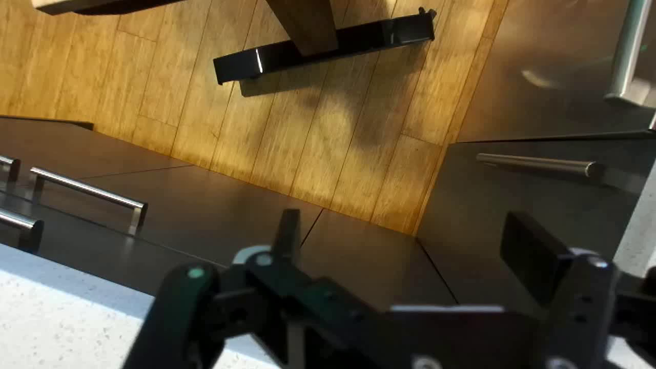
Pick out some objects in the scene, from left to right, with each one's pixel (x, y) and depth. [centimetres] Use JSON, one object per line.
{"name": "dark brown cabinet", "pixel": [195, 213], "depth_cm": 69.1}
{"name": "black metal stand", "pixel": [255, 62], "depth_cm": 106.3}
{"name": "dark brown cabinet", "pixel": [461, 227], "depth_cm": 74.5}
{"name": "stainless steel appliance", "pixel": [553, 68], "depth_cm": 57.8}

